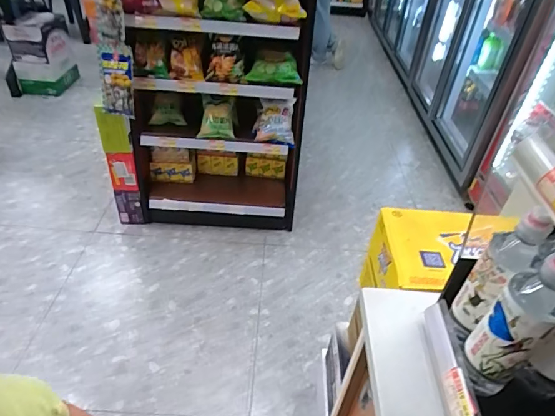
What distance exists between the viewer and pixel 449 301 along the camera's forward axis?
585 mm

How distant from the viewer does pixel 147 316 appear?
154.0 cm

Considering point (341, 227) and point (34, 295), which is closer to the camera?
point (34, 295)

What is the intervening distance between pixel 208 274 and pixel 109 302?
15.72 inches

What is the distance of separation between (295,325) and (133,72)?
3.817 ft

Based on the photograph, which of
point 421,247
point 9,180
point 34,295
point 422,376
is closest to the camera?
point 422,376

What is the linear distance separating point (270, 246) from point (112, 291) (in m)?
0.713

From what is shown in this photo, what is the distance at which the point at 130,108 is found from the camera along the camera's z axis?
5.101 ft

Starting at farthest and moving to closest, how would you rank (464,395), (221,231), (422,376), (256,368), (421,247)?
1. (221,231)
2. (256,368)
3. (421,247)
4. (422,376)
5. (464,395)

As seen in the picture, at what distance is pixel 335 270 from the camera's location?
180.0cm

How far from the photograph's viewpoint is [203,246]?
1.859m

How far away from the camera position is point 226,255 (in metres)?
1.816

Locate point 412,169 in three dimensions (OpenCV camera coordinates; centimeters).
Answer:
(90.3, -25.4, 269.3)

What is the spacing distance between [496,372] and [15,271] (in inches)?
71.48

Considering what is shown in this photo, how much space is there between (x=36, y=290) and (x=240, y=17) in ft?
4.503

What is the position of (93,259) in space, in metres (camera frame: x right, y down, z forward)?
(-0.805, 0.224, 1.769)

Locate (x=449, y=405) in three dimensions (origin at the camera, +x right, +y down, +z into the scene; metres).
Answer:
(0.214, 0.246, 0.502)

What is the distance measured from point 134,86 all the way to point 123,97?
11.3 centimetres

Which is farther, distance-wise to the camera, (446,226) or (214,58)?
(214,58)

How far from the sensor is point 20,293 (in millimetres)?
1630

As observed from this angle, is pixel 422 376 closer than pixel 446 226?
Yes

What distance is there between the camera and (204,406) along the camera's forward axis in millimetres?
1296

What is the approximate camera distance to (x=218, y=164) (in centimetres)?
202.5
